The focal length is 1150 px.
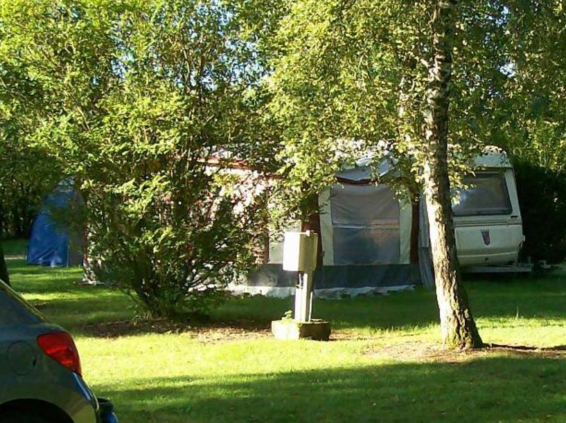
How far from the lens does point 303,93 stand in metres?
11.3

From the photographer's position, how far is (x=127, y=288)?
1479cm

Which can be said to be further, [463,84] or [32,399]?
[463,84]

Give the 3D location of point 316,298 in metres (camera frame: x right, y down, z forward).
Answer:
(0.55, 1.40, 18.49)

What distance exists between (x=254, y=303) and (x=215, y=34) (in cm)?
543

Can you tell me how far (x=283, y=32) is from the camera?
11218 mm

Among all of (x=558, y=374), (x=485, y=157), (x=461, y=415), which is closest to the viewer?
(x=461, y=415)

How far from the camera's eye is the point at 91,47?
1349cm

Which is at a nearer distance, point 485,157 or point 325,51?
point 325,51

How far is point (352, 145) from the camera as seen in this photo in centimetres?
1335

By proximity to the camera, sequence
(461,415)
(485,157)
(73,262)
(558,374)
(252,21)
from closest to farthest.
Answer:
(461,415)
(558,374)
(252,21)
(485,157)
(73,262)

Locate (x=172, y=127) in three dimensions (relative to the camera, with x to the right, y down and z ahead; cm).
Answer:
(-127, -96, 1344)

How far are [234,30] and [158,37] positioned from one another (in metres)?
0.89

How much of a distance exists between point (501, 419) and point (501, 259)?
1293cm

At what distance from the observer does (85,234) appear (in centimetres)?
1446

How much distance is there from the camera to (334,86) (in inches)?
445

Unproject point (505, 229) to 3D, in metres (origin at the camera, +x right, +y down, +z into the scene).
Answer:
(4.05, 0.33, 20.68)

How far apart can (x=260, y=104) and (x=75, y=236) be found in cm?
293

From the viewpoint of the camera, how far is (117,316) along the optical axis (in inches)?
623

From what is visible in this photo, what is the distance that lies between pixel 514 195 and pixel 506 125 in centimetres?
910

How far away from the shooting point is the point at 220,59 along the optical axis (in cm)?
1382

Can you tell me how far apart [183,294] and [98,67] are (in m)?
2.99
